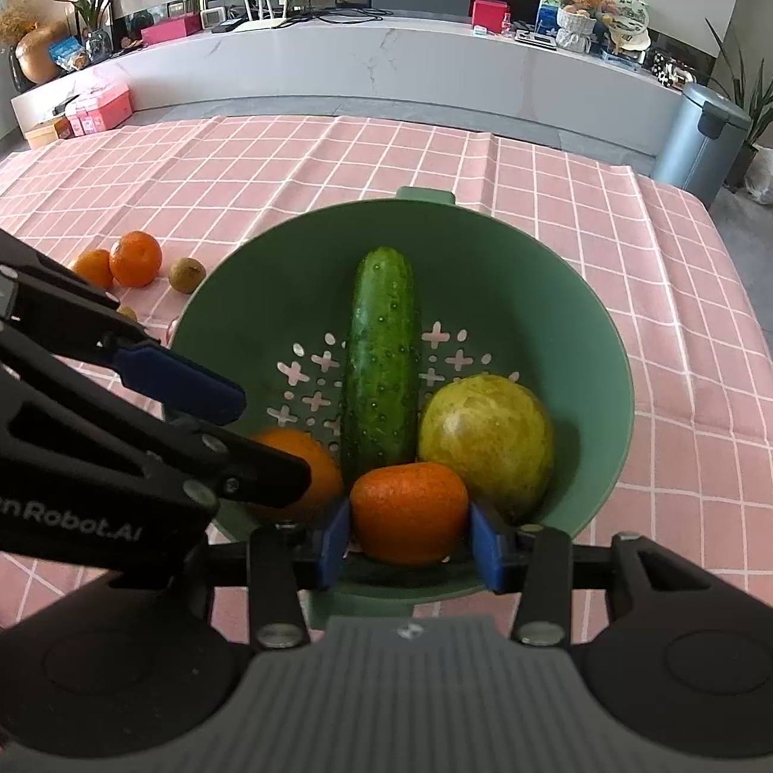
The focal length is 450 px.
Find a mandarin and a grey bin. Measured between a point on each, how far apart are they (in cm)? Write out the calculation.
Mandarin: at (409, 511), depth ≈ 13.5 cm
Grey bin: at (697, 143), depth ≈ 94.7 cm
Offset in the image plane ≈ 115.4 cm
Depth offset = 94.7 - 13.5 = 81.2 cm
Total distance = √(offset in the image plane² + depth offset²) = √(115.4² + 81.2²) = 141.1 cm
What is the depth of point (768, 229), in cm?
116.9
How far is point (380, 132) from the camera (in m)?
0.414
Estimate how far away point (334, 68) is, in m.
1.253
